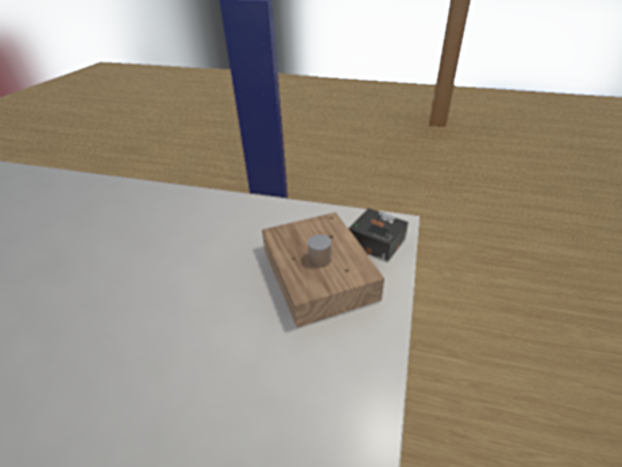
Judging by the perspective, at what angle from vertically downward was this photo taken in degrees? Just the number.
52

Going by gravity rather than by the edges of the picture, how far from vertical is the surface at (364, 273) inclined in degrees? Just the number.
90

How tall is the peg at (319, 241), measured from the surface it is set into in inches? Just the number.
1.6

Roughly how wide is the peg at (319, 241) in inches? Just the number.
1.6

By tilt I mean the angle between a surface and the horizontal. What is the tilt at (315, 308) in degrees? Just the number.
90

